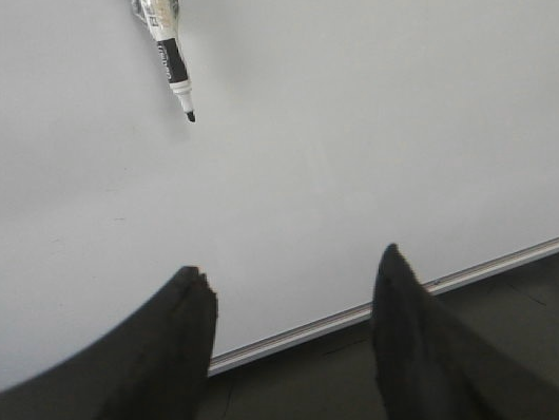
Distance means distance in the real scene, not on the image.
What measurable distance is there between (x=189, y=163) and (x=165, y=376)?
317 mm

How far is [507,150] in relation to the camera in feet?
1.537

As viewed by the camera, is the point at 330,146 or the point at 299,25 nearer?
the point at 299,25

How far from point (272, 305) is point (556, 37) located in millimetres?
339

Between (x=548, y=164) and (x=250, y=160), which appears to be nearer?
(x=250, y=160)

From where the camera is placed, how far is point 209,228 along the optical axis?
42.1 centimetres

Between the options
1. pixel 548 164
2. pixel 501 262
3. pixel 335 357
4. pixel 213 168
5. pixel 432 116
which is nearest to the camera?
pixel 213 168

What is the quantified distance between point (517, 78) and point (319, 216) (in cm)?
21.0

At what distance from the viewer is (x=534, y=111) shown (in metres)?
0.459

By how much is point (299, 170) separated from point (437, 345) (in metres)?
0.341

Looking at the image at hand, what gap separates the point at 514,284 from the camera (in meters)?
1.242

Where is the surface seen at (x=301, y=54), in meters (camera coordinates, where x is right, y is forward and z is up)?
(0.016, 0.385, 0.117)

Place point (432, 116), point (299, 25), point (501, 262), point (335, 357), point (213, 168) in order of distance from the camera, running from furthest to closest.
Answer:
point (335, 357) → point (501, 262) → point (432, 116) → point (213, 168) → point (299, 25)

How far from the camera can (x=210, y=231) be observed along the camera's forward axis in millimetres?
423

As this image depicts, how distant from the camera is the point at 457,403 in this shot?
0.246 feet

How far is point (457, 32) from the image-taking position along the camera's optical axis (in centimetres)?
40.9

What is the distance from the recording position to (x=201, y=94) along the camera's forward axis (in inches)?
14.89

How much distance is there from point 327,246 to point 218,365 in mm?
146

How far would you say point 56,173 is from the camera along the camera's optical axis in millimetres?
373

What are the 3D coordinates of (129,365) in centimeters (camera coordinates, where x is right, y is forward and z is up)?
(-2.2, 8.0, -2.3)

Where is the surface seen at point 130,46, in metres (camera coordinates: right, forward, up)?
(-0.102, 0.353, 0.111)

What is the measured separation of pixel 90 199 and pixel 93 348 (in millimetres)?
321

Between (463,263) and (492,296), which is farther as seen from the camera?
(492,296)
